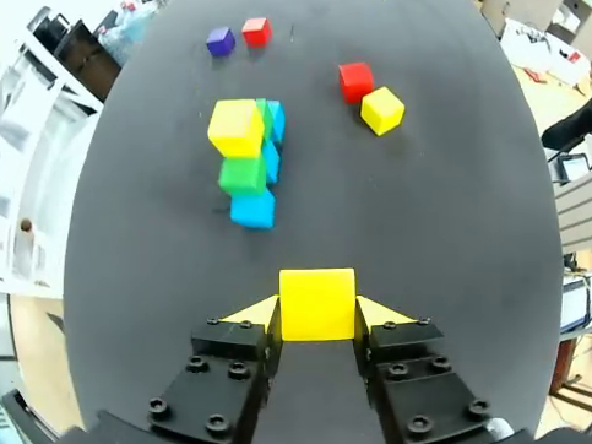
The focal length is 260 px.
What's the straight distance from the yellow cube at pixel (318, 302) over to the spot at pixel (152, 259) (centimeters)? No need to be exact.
23
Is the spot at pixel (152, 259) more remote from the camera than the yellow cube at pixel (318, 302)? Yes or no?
Yes
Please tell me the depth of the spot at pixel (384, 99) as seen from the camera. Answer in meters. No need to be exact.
0.22
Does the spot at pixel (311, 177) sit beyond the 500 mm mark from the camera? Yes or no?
No
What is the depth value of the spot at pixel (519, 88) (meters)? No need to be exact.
0.23
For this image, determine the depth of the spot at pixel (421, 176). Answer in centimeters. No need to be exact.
23
